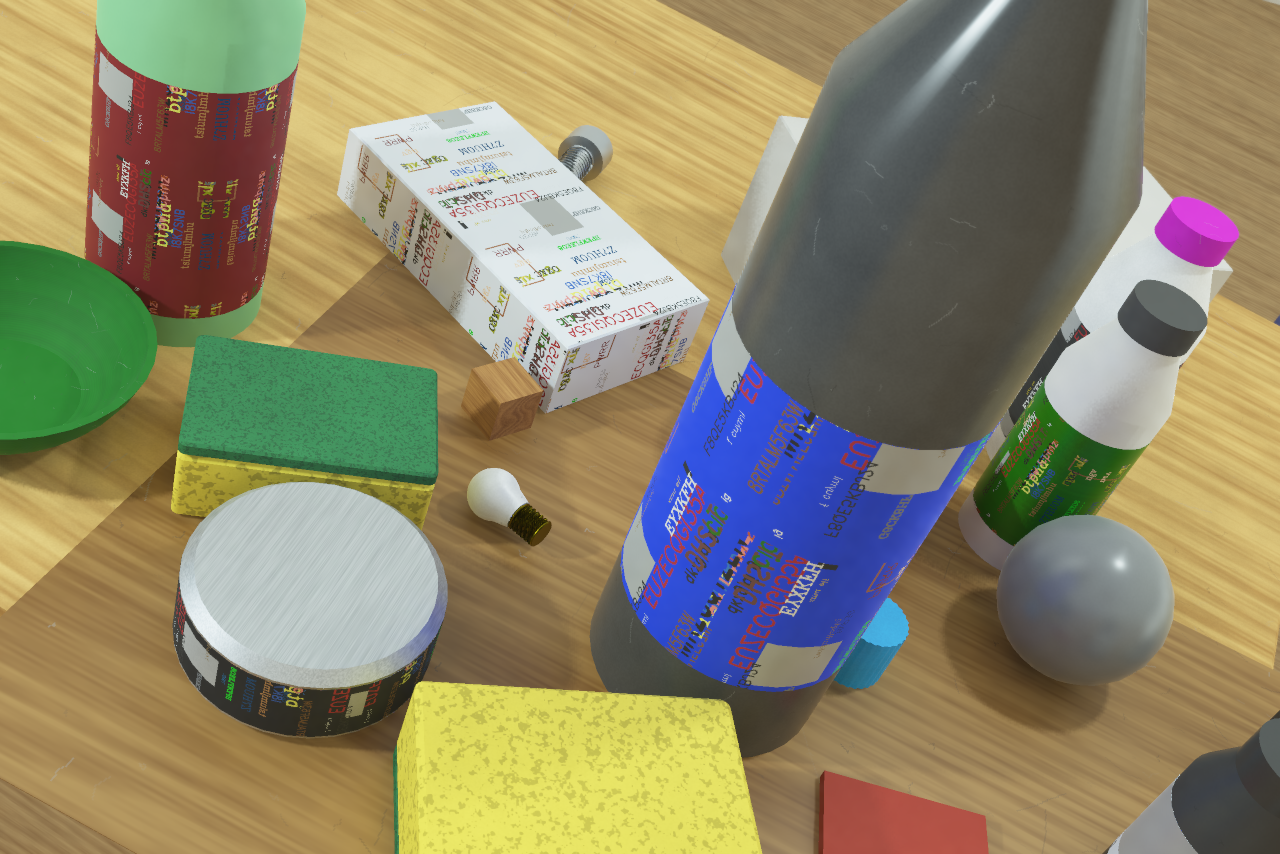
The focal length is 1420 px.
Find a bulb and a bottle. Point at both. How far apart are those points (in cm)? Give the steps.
Bulb: pixel (506, 505), depth ≈ 52.8 cm
Bottle: pixel (1085, 422), depth ≈ 55.4 cm
Difference across the image ≈ 22.6 cm
Depth difference = 55.4 − 52.8 = 2.6 cm
Distance = √(difference across the image² + depth difference²) = √(22.6² + 2.6²) = 22.7 cm
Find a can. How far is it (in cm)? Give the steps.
Position in the image: (307, 609)
Edge pixels: (178, 584), (437, 636)
Size in the image = √((437 − 178)² + (636 − 584)²) = 264 px
Real size ≈ 8.1 cm
Distance from the camera = focal length × real size ÷ size in the image = 1420 × 8.1 ÷ 264 = 43.6 cm
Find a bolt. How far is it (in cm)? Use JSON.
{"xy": [586, 152], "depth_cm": 71.4}
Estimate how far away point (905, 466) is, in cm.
39.8
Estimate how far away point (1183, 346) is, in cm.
53.5
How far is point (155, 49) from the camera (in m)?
0.471
